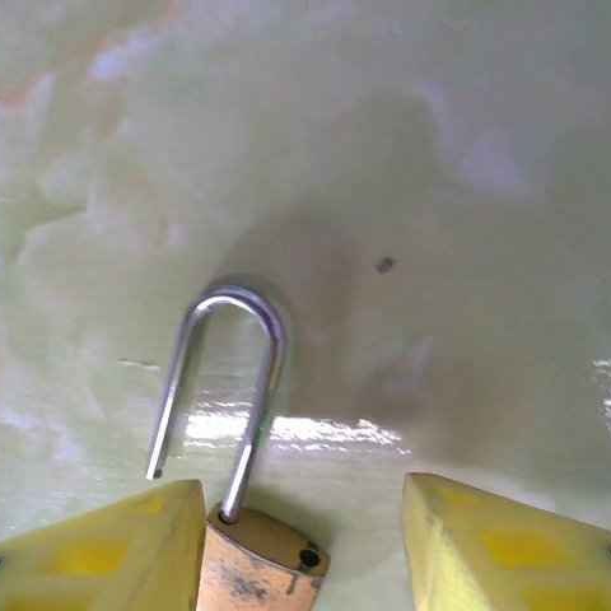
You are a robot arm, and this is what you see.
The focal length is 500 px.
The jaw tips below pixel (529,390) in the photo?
Yes.

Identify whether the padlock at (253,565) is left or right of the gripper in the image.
Looks like left.

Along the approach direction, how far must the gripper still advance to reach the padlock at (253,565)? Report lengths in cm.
Close to 0.6cm.

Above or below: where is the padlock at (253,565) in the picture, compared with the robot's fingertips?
The padlock at (253,565) appears below the robot's fingertips in the picture.

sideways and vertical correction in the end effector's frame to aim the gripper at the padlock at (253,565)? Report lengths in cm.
Move 1.1cm to the left and 2.6cm down.

